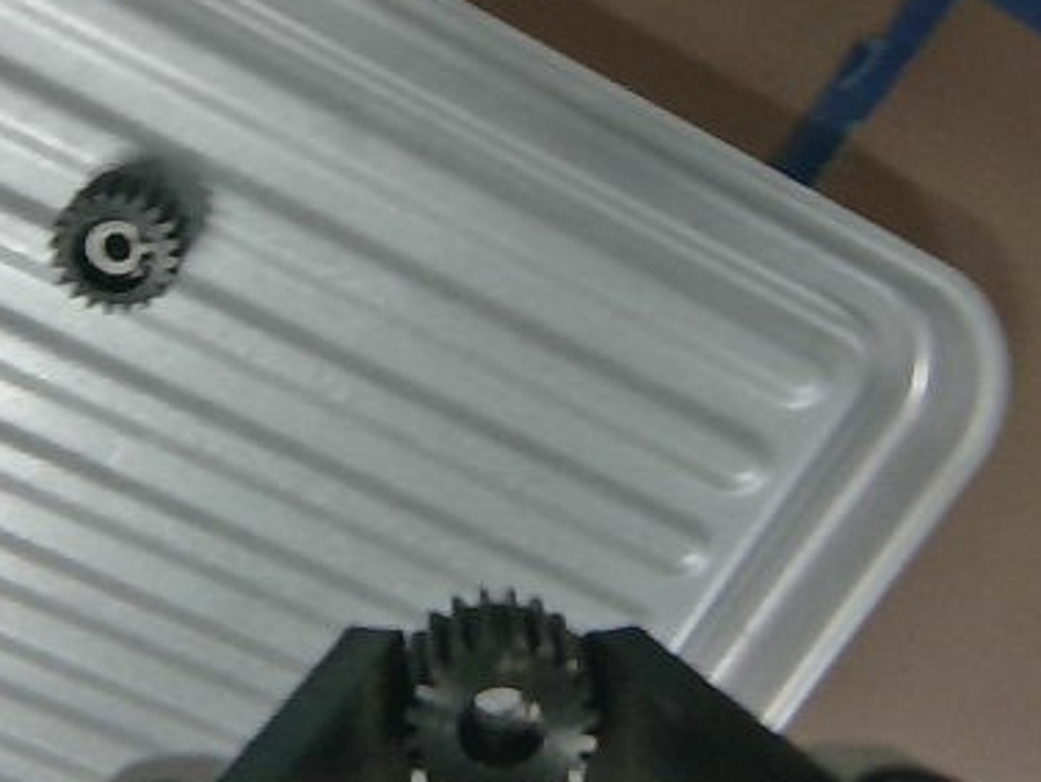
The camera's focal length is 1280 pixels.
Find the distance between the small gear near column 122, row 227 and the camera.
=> Roughly 21.1 cm.
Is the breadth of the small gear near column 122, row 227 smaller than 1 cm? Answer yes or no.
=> No.
